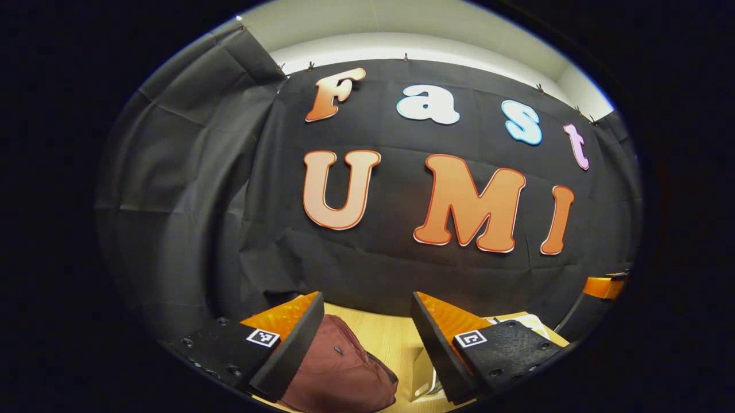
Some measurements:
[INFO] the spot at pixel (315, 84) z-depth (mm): 706
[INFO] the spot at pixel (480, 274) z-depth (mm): 507
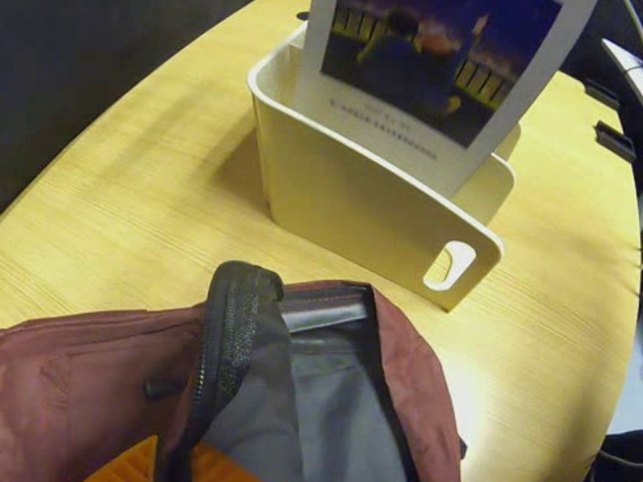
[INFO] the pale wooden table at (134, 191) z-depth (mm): 459
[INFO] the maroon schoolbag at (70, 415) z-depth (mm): 226
